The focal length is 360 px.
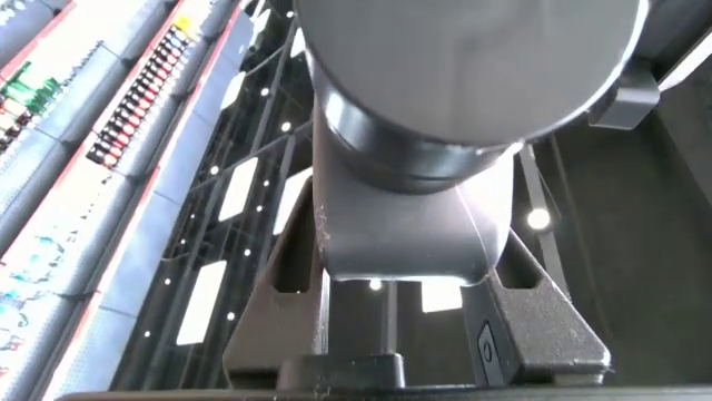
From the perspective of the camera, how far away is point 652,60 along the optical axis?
189 mm

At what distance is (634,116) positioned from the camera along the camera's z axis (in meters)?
0.19

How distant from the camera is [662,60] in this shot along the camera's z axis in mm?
186

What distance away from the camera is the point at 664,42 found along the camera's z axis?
0.595 ft
